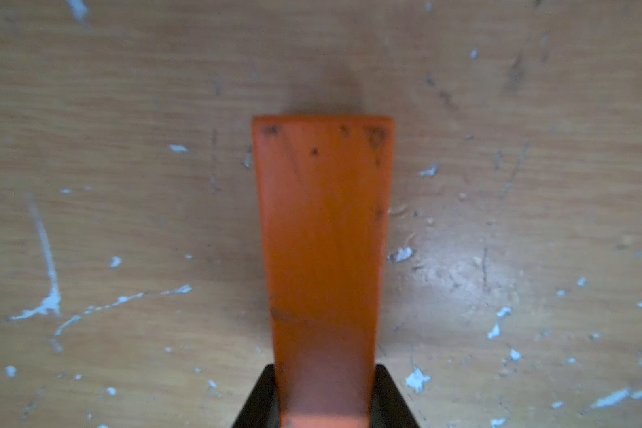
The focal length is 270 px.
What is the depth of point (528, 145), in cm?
7.0
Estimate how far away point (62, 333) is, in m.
0.107
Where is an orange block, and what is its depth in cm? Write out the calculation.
Location: (309, 193)
Edges: (266, 273), (382, 274)
Apparent size = sqrt((382 - 266)**2 + (274 - 273)**2) = 116 px
Physical size ~ 2.9 cm
Depth = focal length * physical size / apparent size = 270 * 2.9 / 116 = 6.8 cm
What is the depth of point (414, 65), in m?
0.065
